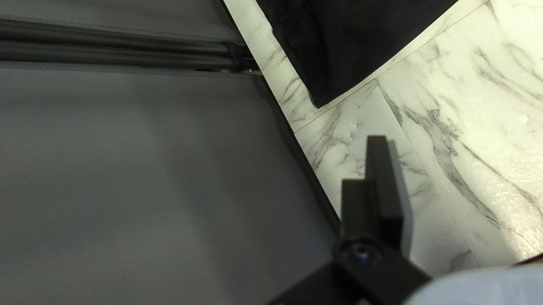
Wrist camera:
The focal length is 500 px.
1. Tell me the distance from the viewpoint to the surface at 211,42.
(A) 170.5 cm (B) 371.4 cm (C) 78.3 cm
C
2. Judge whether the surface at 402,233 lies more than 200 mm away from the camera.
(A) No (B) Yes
A
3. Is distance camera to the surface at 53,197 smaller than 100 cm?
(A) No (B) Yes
B
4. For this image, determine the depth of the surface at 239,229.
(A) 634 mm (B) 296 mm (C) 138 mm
A
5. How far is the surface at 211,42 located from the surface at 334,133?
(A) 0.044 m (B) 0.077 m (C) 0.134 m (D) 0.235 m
D
